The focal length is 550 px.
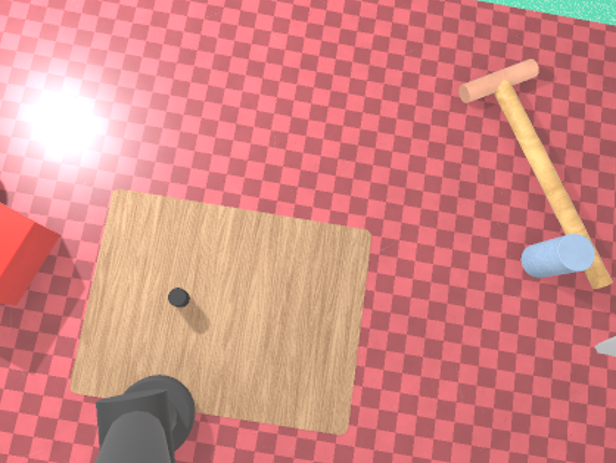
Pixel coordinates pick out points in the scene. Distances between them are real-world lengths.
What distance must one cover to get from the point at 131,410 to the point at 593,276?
598 millimetres

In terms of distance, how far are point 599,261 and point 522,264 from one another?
9.4 cm

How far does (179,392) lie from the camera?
2.124ft

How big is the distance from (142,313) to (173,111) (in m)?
0.275

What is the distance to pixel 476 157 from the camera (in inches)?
30.74

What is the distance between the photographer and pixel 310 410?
0.696 m

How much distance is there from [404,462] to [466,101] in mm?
487

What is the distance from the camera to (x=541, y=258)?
71.2 centimetres

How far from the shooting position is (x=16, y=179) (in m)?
0.702

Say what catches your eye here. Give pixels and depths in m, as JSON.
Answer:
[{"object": "cylinder", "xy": [559, 255], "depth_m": 0.674}, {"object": "hammer", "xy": [534, 151], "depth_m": 0.766}]

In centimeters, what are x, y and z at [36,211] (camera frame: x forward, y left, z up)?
(69.8, 35.5, 2.6)

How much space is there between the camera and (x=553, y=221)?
777 millimetres

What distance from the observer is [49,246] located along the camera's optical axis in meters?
0.681

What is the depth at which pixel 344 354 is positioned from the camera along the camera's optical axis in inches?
28.05

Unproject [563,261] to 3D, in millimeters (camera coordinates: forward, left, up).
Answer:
(674, -301, -35)
